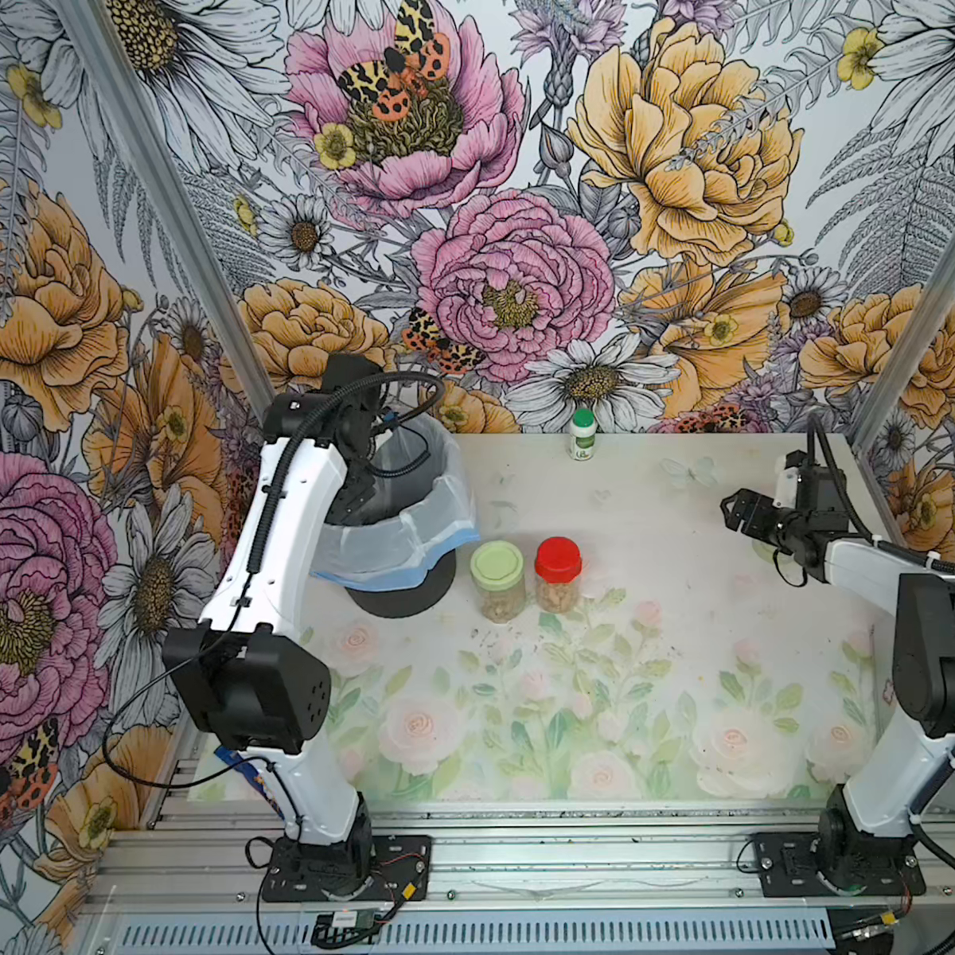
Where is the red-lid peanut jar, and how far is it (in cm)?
(558, 559), 92.8 cm
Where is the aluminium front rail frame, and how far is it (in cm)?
(501, 886), 74.5 cm
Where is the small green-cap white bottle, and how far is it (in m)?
(583, 423), 1.133 m
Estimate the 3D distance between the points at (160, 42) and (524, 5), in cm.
45.8
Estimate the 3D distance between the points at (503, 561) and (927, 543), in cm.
75.1
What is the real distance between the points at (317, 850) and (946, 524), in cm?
103.9
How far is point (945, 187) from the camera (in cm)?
89.9
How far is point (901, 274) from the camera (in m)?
1.007
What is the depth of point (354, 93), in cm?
80.5
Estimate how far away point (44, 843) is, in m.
0.675
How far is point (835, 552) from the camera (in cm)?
71.1
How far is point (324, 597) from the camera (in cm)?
99.6
